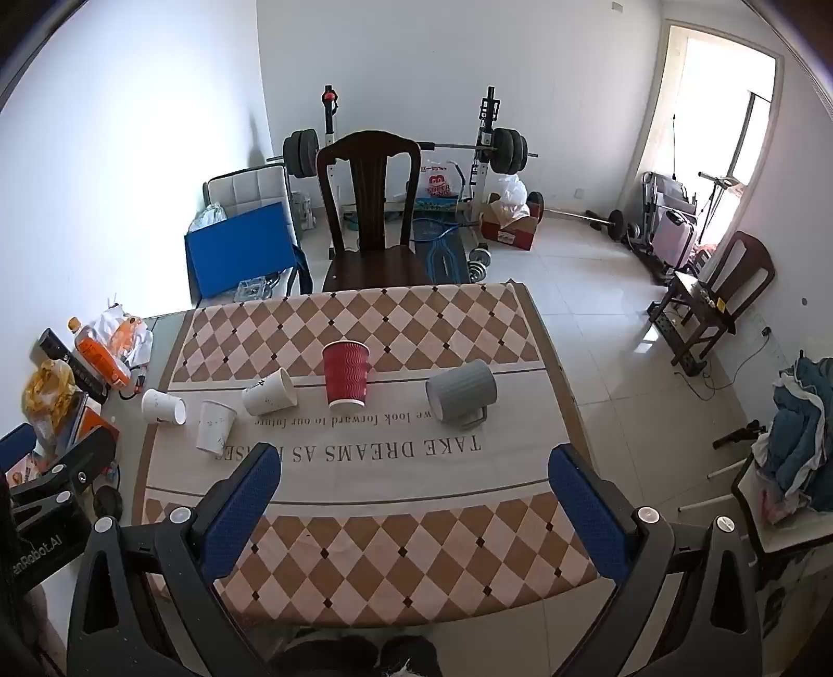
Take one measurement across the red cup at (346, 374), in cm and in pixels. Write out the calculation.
Real size: about 7.5 cm
Opposite edges: (325, 375), (367, 374)
Size in pixels = sqrt((367 - 325)^2 + (375 - 374)^2) = 42 px
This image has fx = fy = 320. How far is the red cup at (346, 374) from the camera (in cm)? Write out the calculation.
Depth = focal length * real size / size in pixels = 320 * 7.5 / 42 = 57.1 cm
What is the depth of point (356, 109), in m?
1.734
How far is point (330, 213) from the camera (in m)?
1.267
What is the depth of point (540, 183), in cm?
228.3
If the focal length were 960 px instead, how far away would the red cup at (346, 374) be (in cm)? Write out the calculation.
Depth = focal length * real size / size in pixels = 960 * 7.5 / 42 = 171.4 cm
